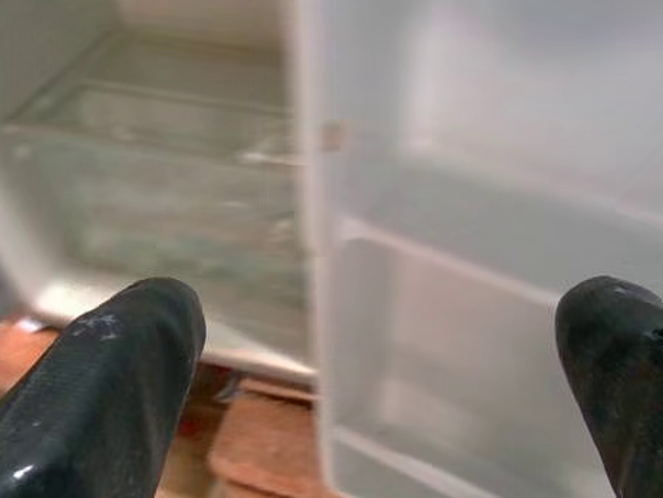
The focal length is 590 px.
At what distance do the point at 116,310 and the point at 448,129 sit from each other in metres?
0.268

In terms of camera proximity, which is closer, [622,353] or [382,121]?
[622,353]

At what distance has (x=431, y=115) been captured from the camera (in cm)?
31.9

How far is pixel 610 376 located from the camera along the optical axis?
8.2 cm

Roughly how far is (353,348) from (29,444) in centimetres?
34.9

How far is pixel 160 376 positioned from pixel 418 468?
0.409m

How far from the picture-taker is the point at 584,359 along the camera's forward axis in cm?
9.0

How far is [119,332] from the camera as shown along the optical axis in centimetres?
7.2

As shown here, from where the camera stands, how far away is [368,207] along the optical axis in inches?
12.32

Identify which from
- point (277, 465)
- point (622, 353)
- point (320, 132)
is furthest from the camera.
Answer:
point (277, 465)

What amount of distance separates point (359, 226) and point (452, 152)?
6.8cm

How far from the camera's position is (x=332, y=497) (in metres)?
0.641

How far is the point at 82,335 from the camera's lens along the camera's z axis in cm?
7.2

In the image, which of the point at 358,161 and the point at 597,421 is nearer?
the point at 597,421

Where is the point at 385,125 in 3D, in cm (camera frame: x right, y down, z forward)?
(2.7, -6.3, 30.3)

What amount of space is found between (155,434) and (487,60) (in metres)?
0.256

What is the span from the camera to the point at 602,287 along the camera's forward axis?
0.318ft

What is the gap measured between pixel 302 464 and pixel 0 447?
0.640m

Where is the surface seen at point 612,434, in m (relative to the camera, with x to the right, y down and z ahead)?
(0.040, 0.027, 0.082)

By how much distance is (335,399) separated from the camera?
0.430m

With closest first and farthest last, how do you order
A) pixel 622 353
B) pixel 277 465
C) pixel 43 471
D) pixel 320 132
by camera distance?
pixel 43 471
pixel 622 353
pixel 320 132
pixel 277 465

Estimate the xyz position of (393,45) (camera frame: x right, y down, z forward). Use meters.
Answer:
(0.029, -0.096, 0.279)
